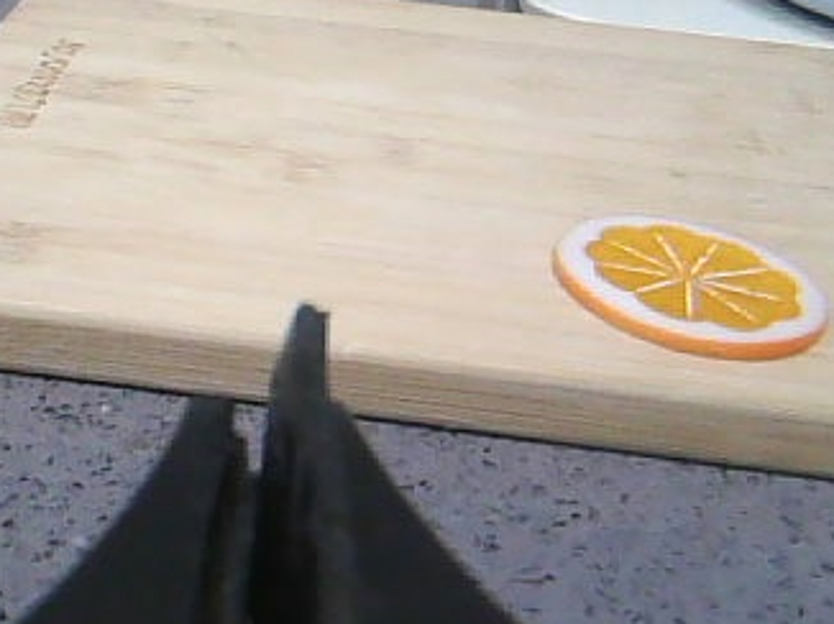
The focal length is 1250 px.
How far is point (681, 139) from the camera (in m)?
0.37
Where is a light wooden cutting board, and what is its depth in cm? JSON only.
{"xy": [165, 159], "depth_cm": 32.2}
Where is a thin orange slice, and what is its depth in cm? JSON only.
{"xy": [676, 285], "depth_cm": 27.8}
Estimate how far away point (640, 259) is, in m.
0.29
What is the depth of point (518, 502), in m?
0.24
